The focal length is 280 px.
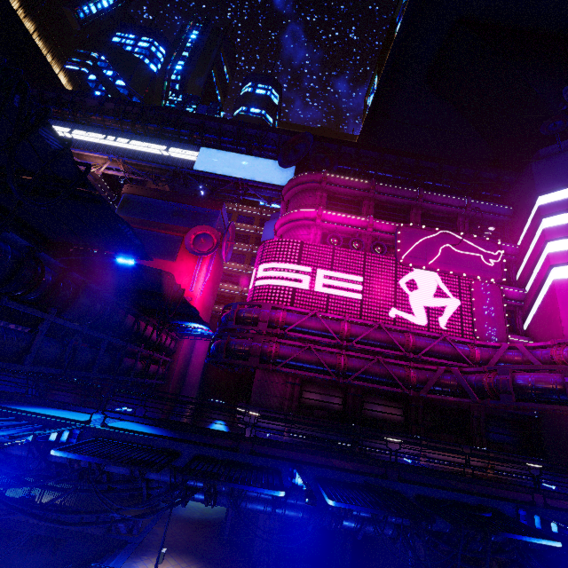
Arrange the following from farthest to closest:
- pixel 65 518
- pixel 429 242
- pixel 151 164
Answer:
pixel 151 164 > pixel 429 242 > pixel 65 518

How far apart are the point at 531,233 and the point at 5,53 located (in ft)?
337

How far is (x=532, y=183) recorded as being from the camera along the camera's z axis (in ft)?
90.4

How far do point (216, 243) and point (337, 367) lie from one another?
68.3ft

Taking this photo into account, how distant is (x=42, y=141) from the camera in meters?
6.19

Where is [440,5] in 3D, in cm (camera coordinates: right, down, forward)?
(2187, -3885, 3966)

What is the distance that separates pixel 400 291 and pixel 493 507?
1658 cm

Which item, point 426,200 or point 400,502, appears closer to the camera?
point 400,502

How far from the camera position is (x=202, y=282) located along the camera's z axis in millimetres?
33750

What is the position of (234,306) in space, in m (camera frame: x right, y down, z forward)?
(-4.01, 1.84, 23.12)

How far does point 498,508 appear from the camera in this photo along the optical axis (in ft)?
31.6

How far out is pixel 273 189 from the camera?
37906mm

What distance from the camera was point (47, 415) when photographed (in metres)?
9.84

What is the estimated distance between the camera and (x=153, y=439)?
9.68 m

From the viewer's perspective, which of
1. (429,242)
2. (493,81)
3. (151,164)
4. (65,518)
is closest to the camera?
(65,518)

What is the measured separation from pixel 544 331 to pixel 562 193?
12940 mm

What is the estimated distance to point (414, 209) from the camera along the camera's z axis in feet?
96.4

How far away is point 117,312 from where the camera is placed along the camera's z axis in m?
18.1

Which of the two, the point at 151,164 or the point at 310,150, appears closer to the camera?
the point at 310,150

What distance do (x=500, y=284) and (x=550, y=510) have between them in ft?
73.9

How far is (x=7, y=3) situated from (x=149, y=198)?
2687 inches

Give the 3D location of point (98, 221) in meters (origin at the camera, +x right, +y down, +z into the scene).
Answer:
(-6.06, -2.05, 9.30)

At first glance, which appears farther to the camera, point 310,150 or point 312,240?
point 310,150
